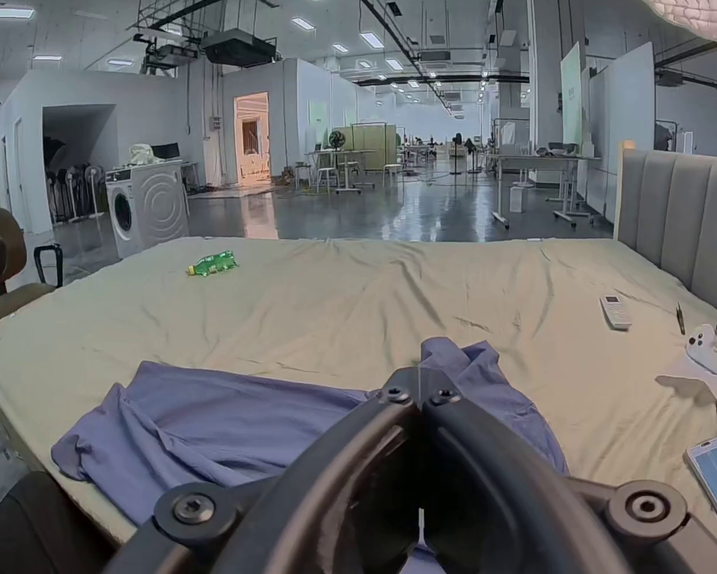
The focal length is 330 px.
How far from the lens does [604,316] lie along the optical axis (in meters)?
0.57

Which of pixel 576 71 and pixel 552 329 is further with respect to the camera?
pixel 576 71

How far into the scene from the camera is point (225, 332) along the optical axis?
0.68 meters

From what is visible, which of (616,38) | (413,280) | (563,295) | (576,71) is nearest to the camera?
(563,295)

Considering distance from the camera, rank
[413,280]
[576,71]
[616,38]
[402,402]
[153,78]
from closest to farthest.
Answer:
1. [402,402]
2. [413,280]
3. [576,71]
4. [616,38]
5. [153,78]

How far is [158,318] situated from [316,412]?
0.53m

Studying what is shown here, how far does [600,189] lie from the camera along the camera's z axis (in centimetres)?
297.5

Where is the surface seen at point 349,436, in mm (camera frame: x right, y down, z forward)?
(-3, 38, 79)

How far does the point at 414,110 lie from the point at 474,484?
24.932ft

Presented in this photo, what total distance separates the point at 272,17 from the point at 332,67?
6.362 ft

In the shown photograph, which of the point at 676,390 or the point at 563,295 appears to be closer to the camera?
the point at 676,390

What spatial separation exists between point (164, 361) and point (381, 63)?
7.93m

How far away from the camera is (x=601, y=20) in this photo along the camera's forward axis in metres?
3.97

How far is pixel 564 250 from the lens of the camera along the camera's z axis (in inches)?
37.32

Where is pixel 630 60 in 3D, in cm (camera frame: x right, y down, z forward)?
(236.7, -196.2, 171.6)

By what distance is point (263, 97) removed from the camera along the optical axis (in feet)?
22.07

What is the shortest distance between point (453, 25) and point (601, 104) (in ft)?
16.95

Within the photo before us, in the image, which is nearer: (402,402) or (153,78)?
(402,402)

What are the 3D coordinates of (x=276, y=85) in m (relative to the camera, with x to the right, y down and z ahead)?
(-2.062, -4.445, 6.483)

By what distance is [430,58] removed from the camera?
6167 millimetres

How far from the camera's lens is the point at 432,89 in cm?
618.4

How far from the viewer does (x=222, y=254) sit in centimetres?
106.4

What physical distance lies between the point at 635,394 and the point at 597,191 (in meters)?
3.84
